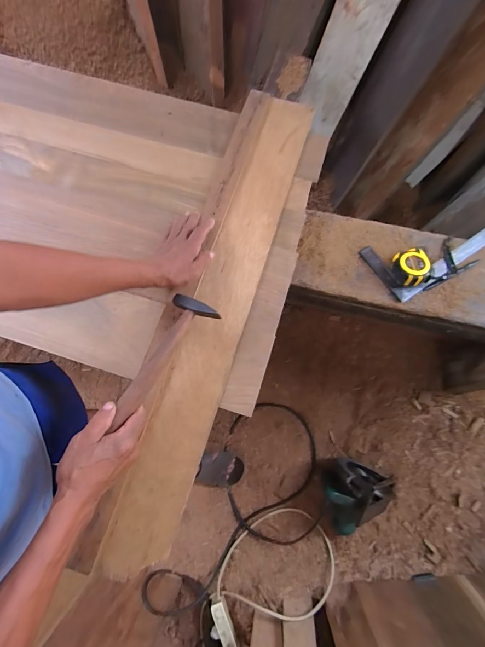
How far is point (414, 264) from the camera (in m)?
0.588
